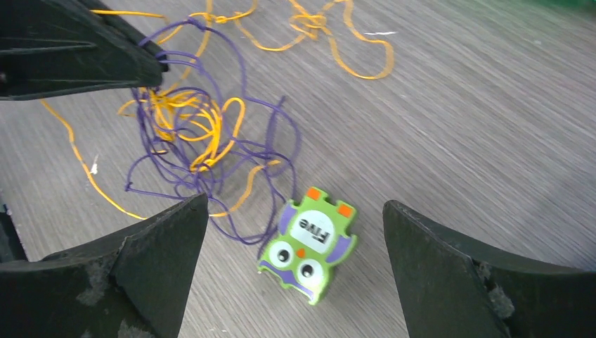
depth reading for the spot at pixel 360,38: 10.1 inches
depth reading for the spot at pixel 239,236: 9.4 inches
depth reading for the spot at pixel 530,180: 7.8 inches
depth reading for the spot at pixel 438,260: 3.6 inches
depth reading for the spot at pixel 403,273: 4.7 inches
